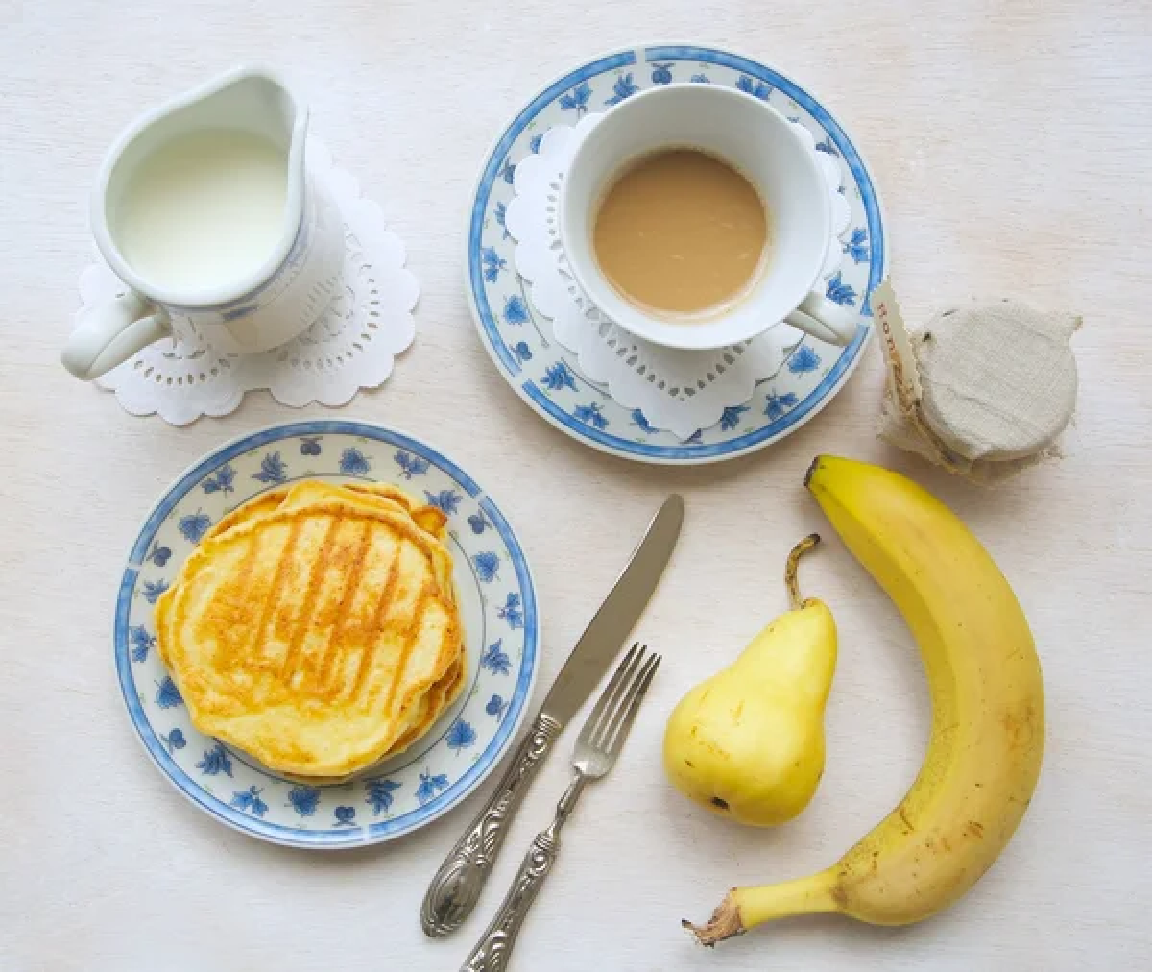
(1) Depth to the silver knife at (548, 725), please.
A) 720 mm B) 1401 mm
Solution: A) 720 mm
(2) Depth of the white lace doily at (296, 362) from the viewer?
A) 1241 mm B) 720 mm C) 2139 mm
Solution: B) 720 mm
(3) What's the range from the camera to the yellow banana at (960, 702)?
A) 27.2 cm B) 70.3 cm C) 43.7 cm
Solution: B) 70.3 cm
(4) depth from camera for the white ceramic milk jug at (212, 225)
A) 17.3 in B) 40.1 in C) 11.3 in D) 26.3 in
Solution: D) 26.3 in
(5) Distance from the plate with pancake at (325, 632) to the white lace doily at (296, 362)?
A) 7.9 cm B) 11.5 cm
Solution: B) 11.5 cm
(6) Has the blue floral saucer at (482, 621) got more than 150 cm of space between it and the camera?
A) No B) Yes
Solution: A) No
